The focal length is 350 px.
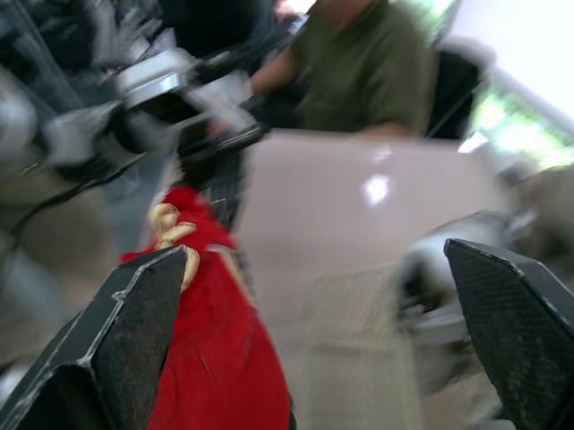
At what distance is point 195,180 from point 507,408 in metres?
0.25

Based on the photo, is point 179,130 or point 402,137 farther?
point 402,137

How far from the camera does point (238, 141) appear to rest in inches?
10.49

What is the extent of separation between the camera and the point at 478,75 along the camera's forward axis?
909mm

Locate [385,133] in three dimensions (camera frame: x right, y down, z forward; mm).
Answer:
(244, -202, 861)

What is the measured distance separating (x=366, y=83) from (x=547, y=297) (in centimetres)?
89.6

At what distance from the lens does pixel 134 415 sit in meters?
0.07

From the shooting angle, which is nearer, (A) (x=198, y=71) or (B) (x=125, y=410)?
(B) (x=125, y=410)

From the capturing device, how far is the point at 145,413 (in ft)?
0.24

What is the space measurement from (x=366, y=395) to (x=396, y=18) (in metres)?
0.82

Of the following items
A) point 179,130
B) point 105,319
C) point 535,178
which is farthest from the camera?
point 179,130

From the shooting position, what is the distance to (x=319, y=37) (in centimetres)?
90.1

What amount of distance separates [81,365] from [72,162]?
35.6 cm

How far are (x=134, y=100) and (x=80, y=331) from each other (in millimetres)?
219

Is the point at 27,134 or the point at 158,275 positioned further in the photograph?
the point at 27,134

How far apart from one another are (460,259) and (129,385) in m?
0.09

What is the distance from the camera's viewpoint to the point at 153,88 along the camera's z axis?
240mm

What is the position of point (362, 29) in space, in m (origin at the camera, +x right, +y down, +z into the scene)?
(0.187, -0.456, 0.847)

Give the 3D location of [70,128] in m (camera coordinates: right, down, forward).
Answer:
(-0.215, -0.087, 0.347)

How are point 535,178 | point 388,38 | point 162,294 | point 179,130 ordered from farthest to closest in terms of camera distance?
point 388,38, point 179,130, point 535,178, point 162,294

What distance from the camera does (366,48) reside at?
84.9cm

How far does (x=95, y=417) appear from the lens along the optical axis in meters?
0.06

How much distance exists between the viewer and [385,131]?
0.86 metres
